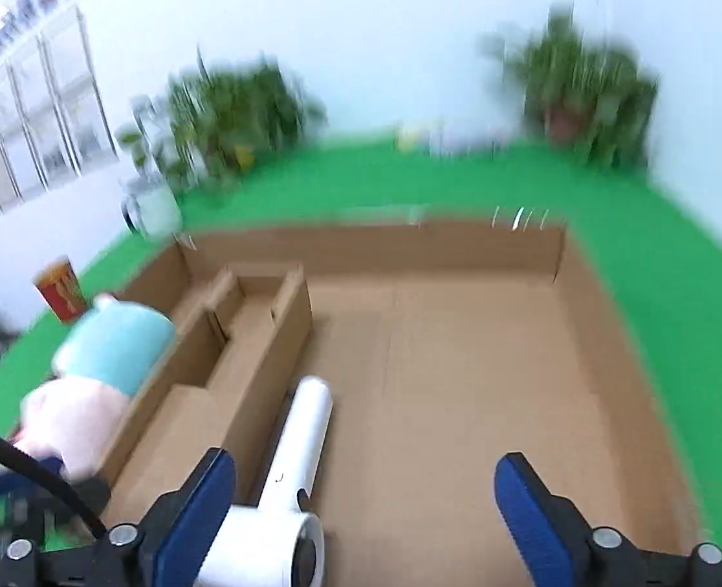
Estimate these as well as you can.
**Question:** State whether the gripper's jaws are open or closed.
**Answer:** Open

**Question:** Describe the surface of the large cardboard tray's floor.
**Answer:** It is plain, smooth brown cardboard with a faint crease running along it.

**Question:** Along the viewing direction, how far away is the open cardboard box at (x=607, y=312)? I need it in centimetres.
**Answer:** About 26.4 centimeters

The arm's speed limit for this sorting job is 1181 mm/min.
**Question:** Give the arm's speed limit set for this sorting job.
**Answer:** The arm's speed limit is 1181 mm/min.

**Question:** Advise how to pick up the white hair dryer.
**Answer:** Grip it firmly around its slim handle and lift it slowly so that the heavier head doesn't swing.

